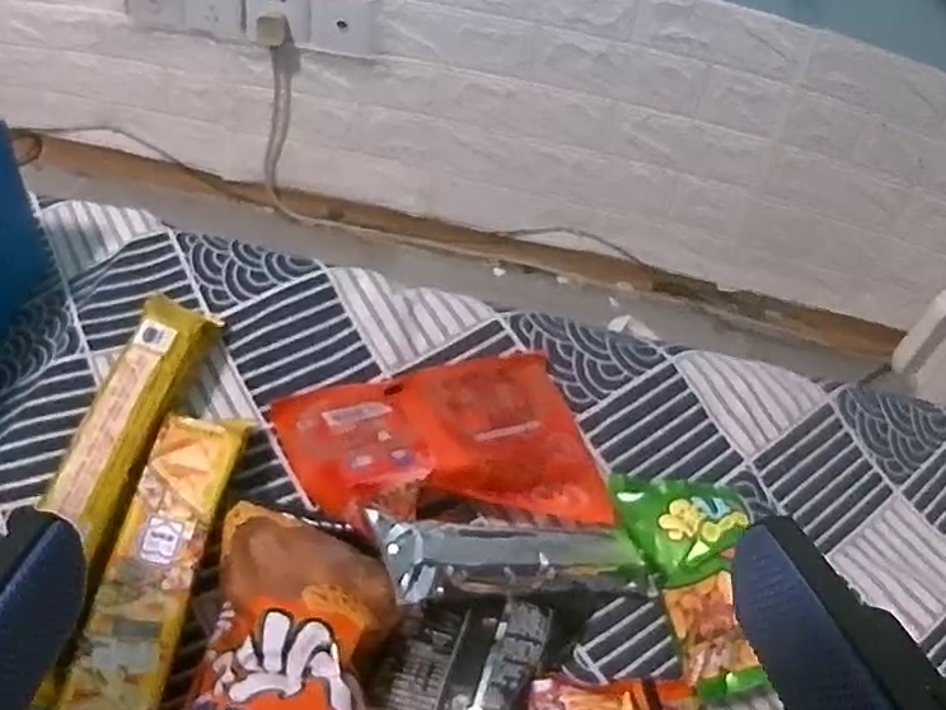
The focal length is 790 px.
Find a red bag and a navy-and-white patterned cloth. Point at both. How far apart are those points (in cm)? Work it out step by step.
Red bag: pixel (490, 431), depth ~ 39.1 cm
Navy-and-white patterned cloth: pixel (913, 500), depth ~ 39.2 cm
Difference across the image ~ 26.7 cm
Depth difference = 39.2 - 39.1 = 0.1 cm
Total distance = sqrt(difference across the image**2 + depth difference**2) = sqrt(26.7**2 + 0.1**2) = 26.7 cm
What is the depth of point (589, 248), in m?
1.02
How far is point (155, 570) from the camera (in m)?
0.31
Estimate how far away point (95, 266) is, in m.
0.46
